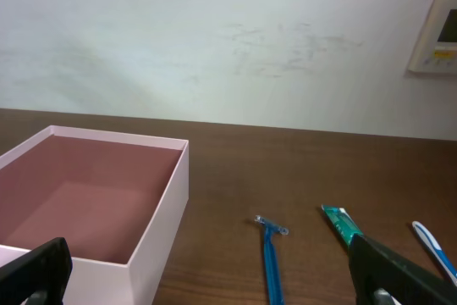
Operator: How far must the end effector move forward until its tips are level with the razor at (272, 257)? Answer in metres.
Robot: ~0.154 m
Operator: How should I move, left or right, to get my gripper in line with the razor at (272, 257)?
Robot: right
